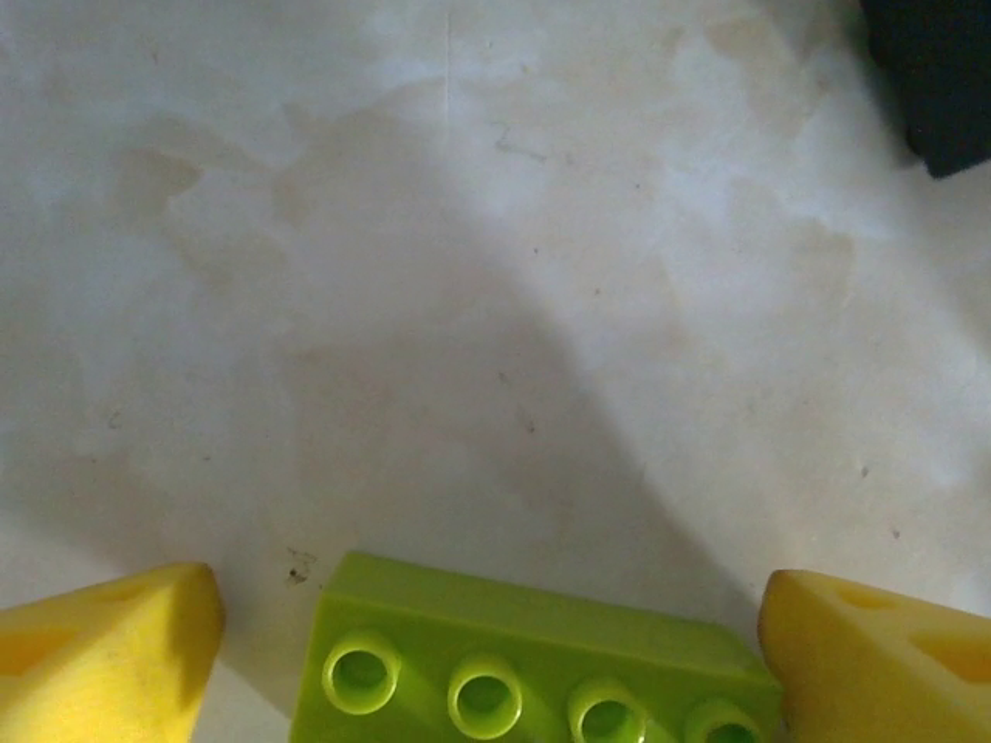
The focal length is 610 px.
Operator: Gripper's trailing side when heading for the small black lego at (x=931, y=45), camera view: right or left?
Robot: left
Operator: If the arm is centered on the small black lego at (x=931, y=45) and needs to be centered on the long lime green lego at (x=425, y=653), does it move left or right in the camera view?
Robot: left
